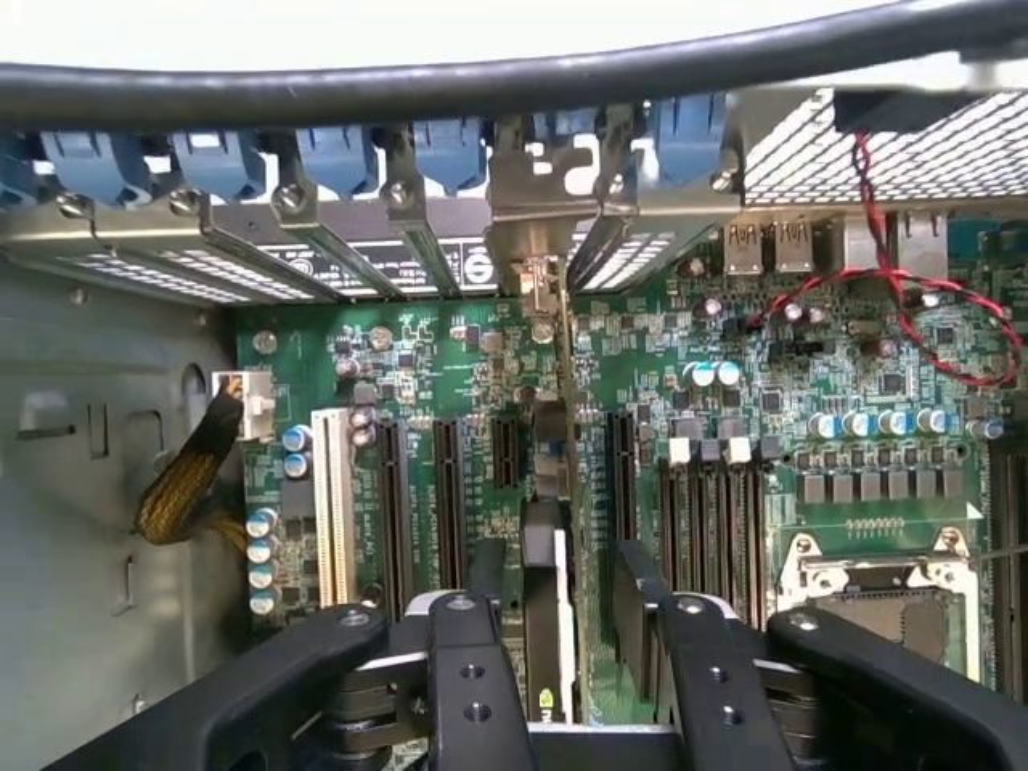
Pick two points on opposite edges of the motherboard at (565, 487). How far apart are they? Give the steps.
Real span ≈ 27.7 cm
Edge pixels: (248, 521), (1007, 442)
Span in the image = √((1007 − 248)² + (521 − 442)²) = 763 px
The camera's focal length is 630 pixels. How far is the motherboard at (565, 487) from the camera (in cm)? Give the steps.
Depth = focal length × real span / span in the image = 630 × 27.7 / 763 = 22.9 cm
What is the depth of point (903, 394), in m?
0.23
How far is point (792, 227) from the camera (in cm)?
21.4
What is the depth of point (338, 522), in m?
0.22
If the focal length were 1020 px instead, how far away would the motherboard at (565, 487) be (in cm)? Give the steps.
Depth = focal length × real span / span in the image = 1020 × 27.7 / 763 = 37.0 cm
